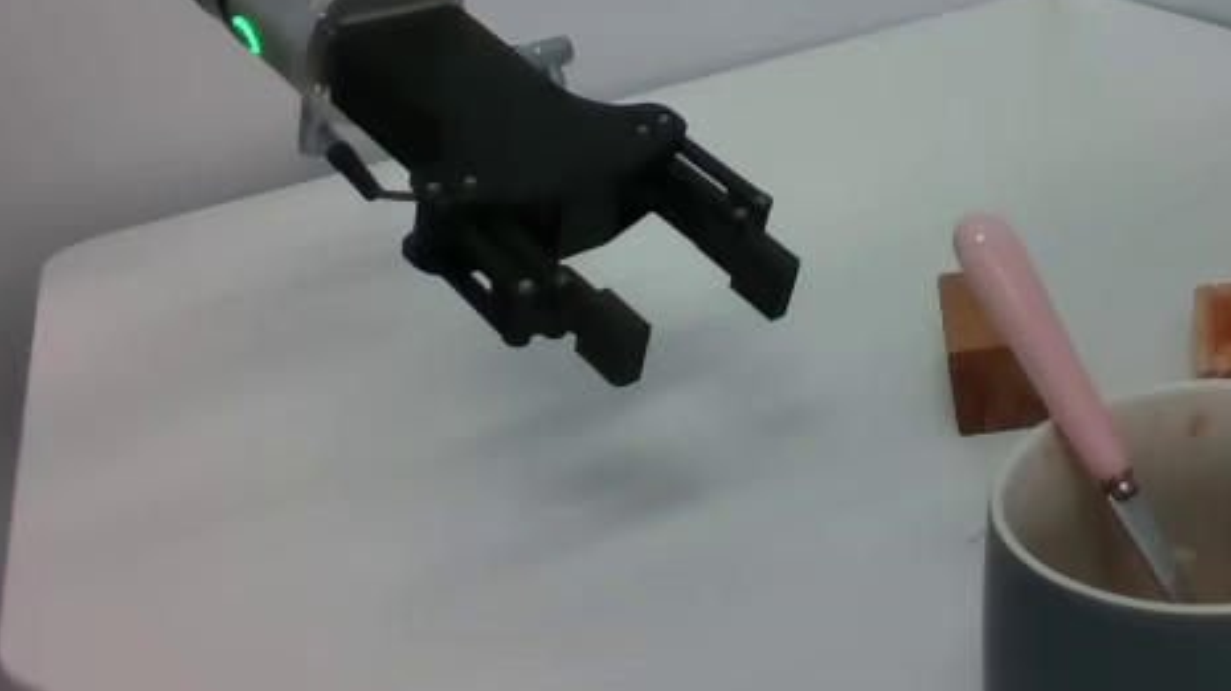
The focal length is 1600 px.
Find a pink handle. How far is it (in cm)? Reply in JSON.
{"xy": [1002, 271], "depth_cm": 32.6}
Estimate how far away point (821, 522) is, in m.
0.467
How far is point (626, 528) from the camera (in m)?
0.480
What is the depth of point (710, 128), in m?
0.831
